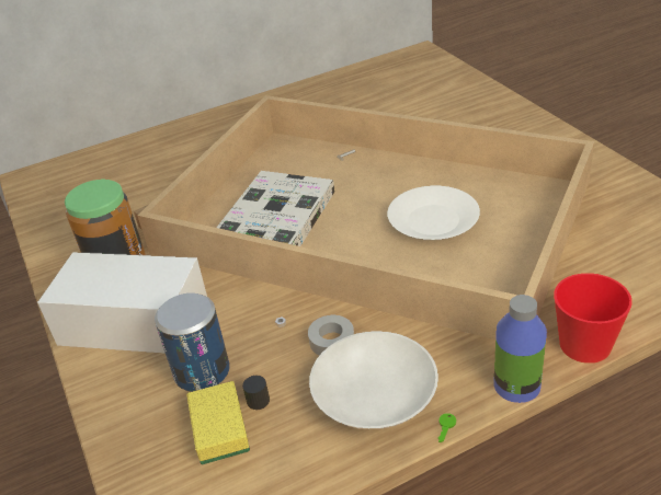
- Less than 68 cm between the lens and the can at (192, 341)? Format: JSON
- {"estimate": false}
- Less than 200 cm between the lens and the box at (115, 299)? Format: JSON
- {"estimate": true}
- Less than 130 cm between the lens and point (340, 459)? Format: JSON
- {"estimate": true}
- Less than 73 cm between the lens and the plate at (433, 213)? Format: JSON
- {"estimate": false}
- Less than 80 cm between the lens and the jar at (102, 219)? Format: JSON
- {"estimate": false}
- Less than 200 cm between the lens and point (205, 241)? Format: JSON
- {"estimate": true}
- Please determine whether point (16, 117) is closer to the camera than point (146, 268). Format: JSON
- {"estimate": false}
